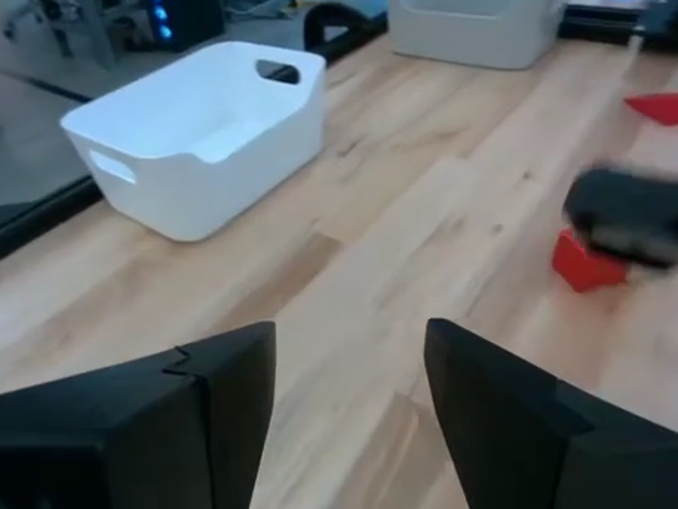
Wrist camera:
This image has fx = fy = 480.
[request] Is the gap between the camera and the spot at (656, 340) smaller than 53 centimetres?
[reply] Yes
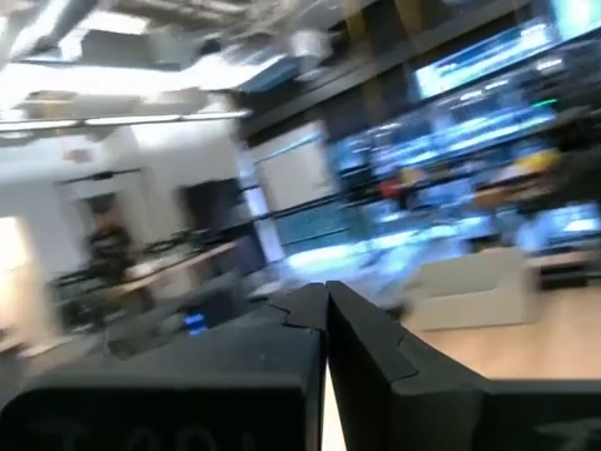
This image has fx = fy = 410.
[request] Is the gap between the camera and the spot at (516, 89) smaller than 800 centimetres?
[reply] Yes
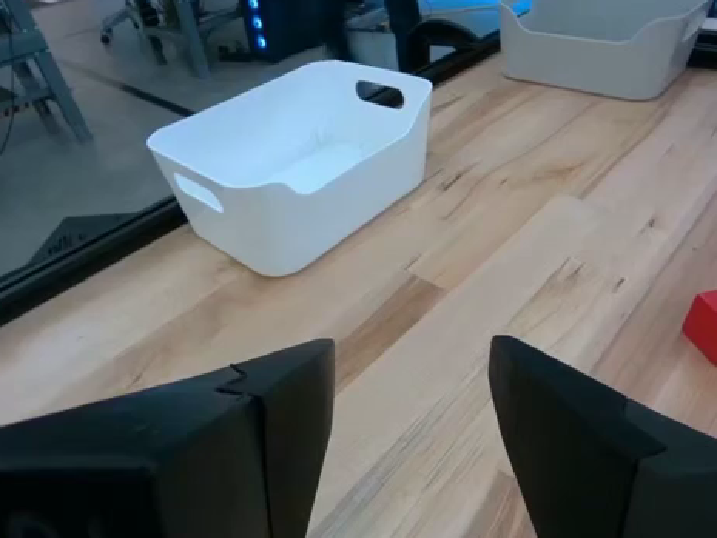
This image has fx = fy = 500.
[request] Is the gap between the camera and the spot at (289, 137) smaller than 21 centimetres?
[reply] No
